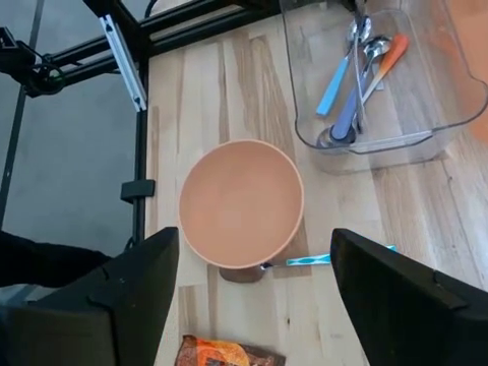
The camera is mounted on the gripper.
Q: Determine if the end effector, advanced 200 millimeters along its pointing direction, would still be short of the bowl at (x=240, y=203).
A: yes
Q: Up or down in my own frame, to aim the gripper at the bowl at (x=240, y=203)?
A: down
